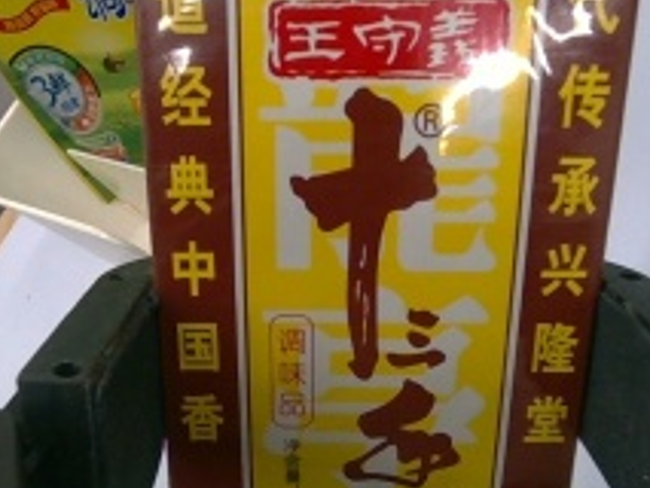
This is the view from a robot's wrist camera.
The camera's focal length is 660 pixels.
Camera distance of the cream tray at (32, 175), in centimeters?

30.8 centimeters.

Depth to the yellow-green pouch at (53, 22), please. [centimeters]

25.5 centimeters.

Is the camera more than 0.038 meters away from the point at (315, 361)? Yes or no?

Yes.

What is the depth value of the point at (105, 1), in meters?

0.243 meters.

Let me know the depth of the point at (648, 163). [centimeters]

24.6 centimeters.

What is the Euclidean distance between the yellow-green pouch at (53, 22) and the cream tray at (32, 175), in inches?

3.2 inches.

